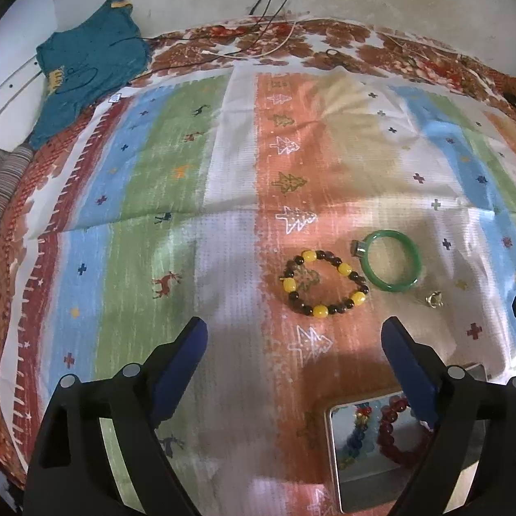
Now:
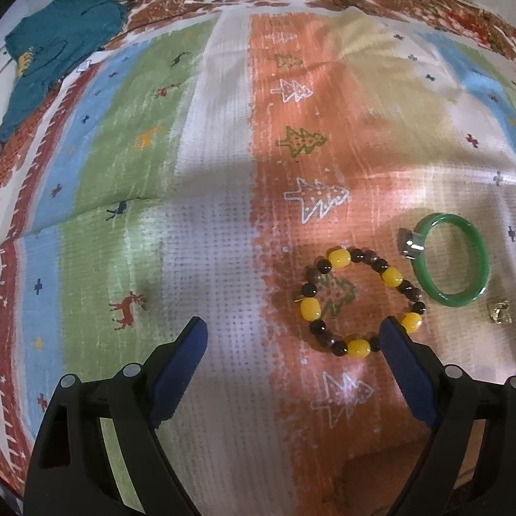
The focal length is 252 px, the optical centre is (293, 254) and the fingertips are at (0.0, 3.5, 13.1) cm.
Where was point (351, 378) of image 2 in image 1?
[316, 332]
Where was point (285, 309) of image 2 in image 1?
[273, 285]
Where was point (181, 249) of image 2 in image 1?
[208, 245]
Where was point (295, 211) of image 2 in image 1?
[282, 226]
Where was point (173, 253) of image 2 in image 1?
[202, 248]
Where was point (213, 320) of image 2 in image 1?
[227, 289]
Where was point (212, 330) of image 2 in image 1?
[226, 294]
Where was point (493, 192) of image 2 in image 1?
[430, 214]
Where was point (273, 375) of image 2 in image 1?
[264, 323]
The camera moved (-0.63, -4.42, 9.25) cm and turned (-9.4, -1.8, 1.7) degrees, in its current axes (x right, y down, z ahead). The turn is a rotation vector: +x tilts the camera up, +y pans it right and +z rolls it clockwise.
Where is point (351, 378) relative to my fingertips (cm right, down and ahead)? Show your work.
In image 1: (316, 332)
Lens distortion: too large to triangulate
Depth ≈ 14.1 cm
Right of the camera ≈ 3.6 cm
Down from the camera ≈ 7.7 cm
From the fingertips = (right, down, depth) − fingertips = (3.6, 7.7, 14.1) − (0.0, 3.5, 13.1) = (3.6, 4.2, 1.0) cm
Would closing now pinch that exact spot? no
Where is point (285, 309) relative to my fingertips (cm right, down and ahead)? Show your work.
In image 1: (273, 285)
Lens distortion: small
Corrected for the turn = (273, 285) rotated by (9.4, 1.8, -1.7) degrees = (281, 244)
Parallax in y = 244 − 309 = -65 px
Pixels from centre = 244 − 254 = -10 px
Depth = (focal length × move down − pixels from centre × move ahead) / parallax = (252 × (-4.42) − (-10) × 9.25) / (-65) = (-1113.84 − (-92.5)) / (-65) = -1021.34 / (-65) = 15.7 cm
Right of the camera = (x − centre x) × depth / focal length = (285 − 293) × 15.7 / 252 = -0.5 cm
Down from the camera = (y − centre y) × depth / focal length = (309 − 254) × 15.7 / 252 = 3.4 cm
From the fingertips = (right, down, depth) − fingertips = (-0.5, 3.4, 15.7) − (0.0, 3.5, 13.1) = (-0.5, -0.1, 2.6) cm
Would closing now pinch that exact spot? no
